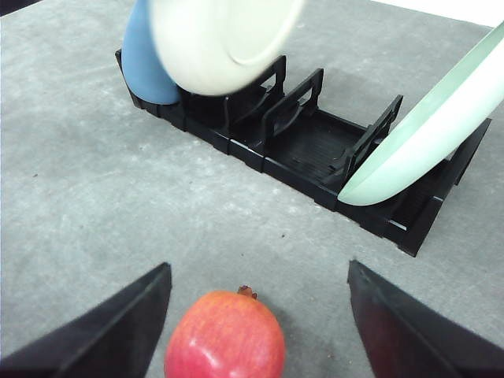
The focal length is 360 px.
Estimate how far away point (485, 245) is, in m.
0.32
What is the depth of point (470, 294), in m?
0.29
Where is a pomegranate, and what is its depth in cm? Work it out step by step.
Location: (225, 335)
Endpoints: (174, 331), (281, 331)
Apparent size = 281 - 174 = 107 px
True size ≈ 6.9 cm
Distance from the camera = focal length * true size / apparent size = 360 * 6.9 / 107 = 23.2 cm
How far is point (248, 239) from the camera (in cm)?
34.0
